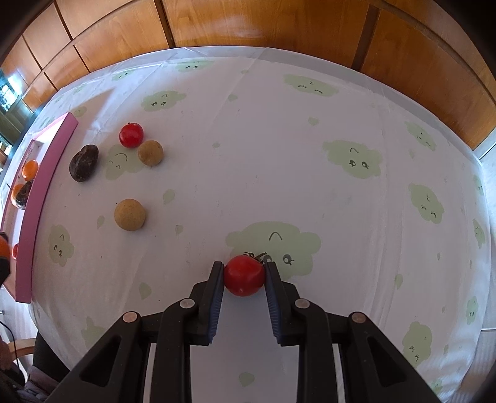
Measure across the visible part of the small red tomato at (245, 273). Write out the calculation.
True size: about 2.8 cm
Edge pixels: (245, 252), (245, 296)
Size in pixels = 296 - 252 = 44 px
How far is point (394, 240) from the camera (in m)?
0.13
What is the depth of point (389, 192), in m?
0.14
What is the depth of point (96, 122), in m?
0.19
